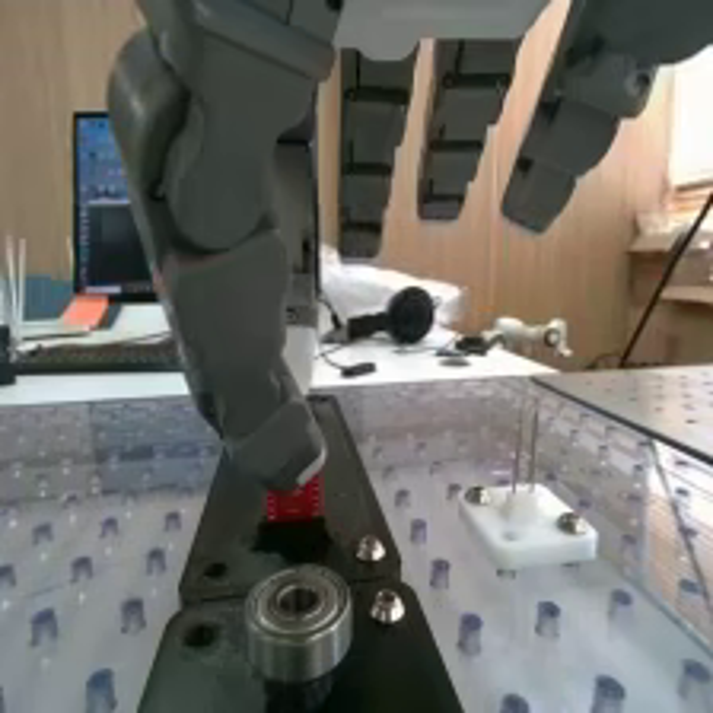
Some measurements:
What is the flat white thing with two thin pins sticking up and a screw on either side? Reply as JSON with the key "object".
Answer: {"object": "white mounting block"}
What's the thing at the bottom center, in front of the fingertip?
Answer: a round metal bearing
Under 1 inch from the camera, the round metal bearing near x=297, y=625? Yes or no?
Answer: No
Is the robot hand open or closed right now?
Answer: open, fingers extended
